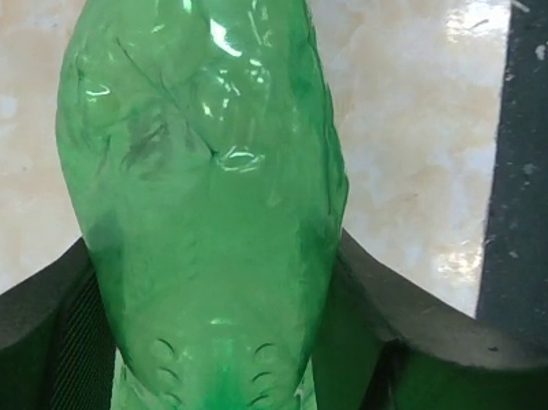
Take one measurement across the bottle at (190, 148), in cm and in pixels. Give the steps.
Real size ≈ 4.8 cm
Opposite edges: (64, 170), (332, 124)
Size in pixels = √((332 − 64)² + (170 − 124)²) = 272 px
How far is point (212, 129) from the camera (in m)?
0.092
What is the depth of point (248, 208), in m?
0.095
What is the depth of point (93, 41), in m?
0.098
